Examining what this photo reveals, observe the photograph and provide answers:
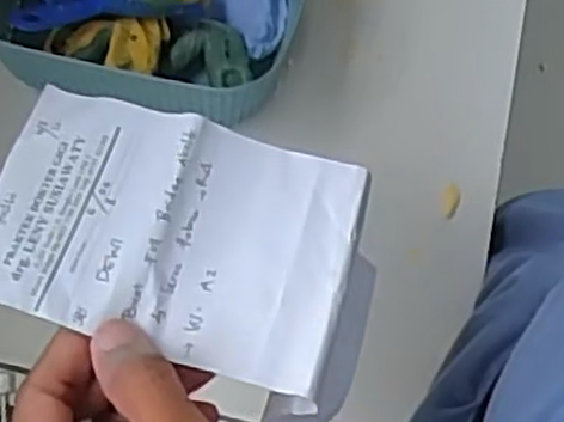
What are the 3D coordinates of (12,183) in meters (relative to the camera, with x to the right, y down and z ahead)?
(-0.092, -0.009, 0.311)

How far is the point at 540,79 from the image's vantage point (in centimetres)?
147.0

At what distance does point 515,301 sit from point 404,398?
0.326 ft

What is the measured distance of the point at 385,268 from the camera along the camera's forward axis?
516mm

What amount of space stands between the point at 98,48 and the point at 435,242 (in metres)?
0.216

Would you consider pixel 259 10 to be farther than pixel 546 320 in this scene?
Yes

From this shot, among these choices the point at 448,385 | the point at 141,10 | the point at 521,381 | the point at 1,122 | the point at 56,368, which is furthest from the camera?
the point at 1,122

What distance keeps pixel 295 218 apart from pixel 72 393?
0.309 feet

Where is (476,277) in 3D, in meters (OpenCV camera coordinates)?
(0.108, 0.037, 0.523)

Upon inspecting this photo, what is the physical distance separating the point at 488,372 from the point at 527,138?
3.590ft

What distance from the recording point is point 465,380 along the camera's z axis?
42.2 centimetres

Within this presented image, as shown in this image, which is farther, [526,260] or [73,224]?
[526,260]

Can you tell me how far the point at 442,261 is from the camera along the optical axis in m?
0.525

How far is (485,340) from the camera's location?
423 mm

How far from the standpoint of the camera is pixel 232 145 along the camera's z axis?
1.046 feet

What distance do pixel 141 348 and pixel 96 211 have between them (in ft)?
0.181

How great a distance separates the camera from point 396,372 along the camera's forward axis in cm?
50.2

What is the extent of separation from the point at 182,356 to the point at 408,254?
9.97 inches

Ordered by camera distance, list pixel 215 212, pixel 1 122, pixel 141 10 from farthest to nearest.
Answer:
pixel 1 122 > pixel 141 10 > pixel 215 212

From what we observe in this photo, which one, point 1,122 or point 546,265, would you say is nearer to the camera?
point 546,265

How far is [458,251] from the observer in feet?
1.732

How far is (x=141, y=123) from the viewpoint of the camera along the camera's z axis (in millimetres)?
321

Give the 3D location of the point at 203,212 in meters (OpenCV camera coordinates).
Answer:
(-0.026, 0.000, 0.311)
